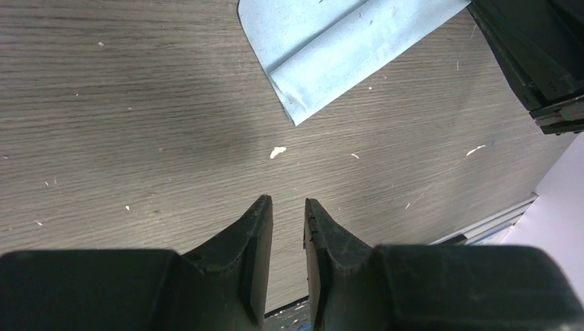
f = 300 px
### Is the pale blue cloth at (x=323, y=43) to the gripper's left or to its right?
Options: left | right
right

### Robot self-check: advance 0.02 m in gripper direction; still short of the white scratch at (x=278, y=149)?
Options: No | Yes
Yes

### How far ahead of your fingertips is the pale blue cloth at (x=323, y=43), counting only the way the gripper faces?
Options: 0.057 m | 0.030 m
0.057 m

